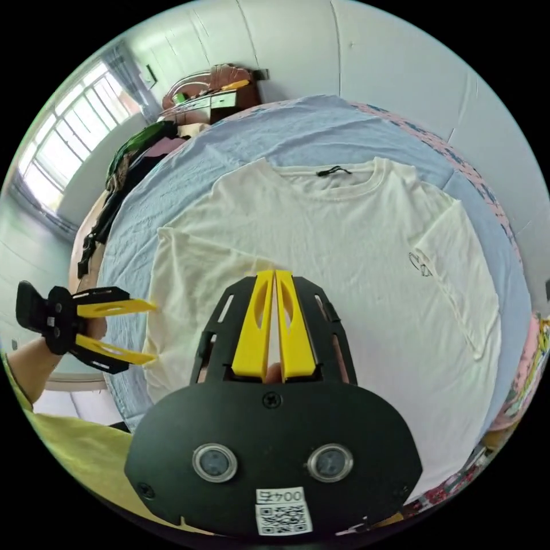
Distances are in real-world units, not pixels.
| measured distance pixel [187, 192] to pixel [274, 251] | 25.7 cm. |
| measured distance pixel [401, 209] to pixel [289, 175] | 19.5 cm. |
| measured distance pixel [397, 382] to pixel [345, 164] | 35.6 cm. |
| pixel [289, 175] camera range | 24.5 cm. |
| nearest to cam (pixel [187, 192]|pixel [401, 209]) | Pixel [401, 209]. |
| z offset pixel [345, 164] from pixel [274, 251] | 3.2 cm. |
| pixel [295, 233] z distance from camera | 21.0 cm. |
